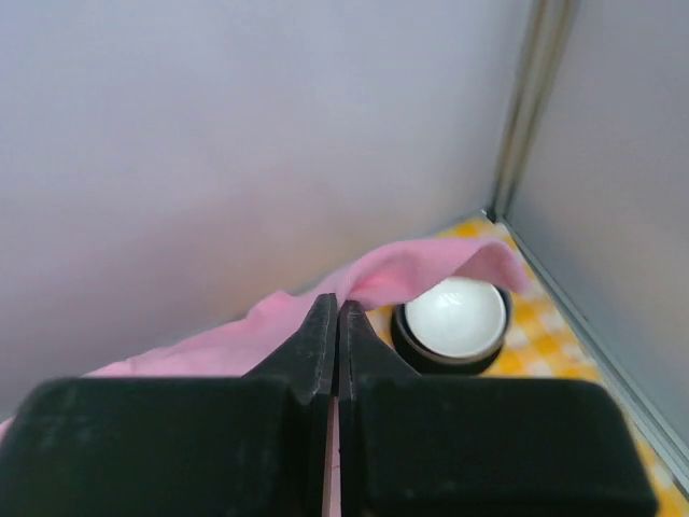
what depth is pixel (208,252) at Roughly 0.491 m.
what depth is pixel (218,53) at Roughly 0.316 m.
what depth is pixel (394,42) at Roughly 0.368 m.
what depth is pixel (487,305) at Roughly 0.526 m.
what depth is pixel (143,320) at Roughly 0.544 m.
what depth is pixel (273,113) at Roughly 0.378 m.
